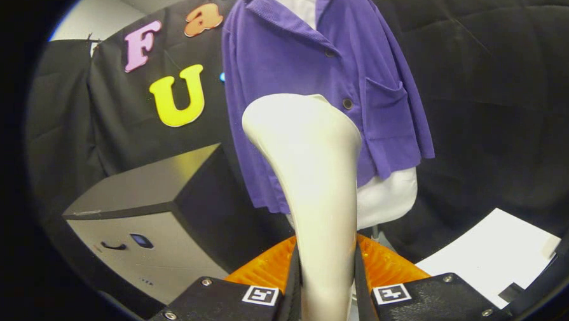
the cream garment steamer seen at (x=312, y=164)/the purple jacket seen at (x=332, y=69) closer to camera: the cream garment steamer
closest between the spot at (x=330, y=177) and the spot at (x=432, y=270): the spot at (x=330, y=177)
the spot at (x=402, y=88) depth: 358 millimeters
